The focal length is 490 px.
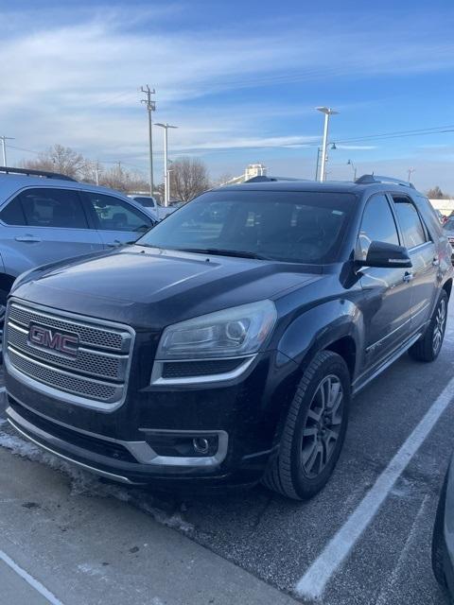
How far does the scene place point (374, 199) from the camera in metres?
3.87

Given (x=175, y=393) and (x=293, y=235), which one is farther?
(x=293, y=235)

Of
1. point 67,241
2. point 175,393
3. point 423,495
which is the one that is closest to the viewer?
point 175,393

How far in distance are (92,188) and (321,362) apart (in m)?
4.26

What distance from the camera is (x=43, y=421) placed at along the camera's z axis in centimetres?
264

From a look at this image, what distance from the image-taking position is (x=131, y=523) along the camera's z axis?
2.67 metres

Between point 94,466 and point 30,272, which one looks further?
point 30,272

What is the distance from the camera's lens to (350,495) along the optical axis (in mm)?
3004

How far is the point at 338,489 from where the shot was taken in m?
3.08

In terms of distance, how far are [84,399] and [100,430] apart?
0.58 feet

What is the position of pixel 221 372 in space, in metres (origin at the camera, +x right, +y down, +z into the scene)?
(-0.02, 0.33, 2.29)

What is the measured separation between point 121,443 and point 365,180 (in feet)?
10.1

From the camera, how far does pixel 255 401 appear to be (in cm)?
231

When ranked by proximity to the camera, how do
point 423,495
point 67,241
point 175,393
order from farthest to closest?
point 67,241 → point 423,495 → point 175,393

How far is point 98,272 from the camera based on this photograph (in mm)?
2891

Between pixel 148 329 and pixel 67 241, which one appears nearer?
pixel 148 329

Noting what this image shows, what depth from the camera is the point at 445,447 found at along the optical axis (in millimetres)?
3672

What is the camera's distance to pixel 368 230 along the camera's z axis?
363 centimetres

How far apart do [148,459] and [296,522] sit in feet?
3.26

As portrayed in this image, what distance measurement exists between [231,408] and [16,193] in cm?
395

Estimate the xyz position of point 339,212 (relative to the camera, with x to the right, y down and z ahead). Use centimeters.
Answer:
(81, -65, 355)

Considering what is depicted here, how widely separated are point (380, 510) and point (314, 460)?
0.47 meters

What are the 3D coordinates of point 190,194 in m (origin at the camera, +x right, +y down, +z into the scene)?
(-4.86, -14.45, 65.69)
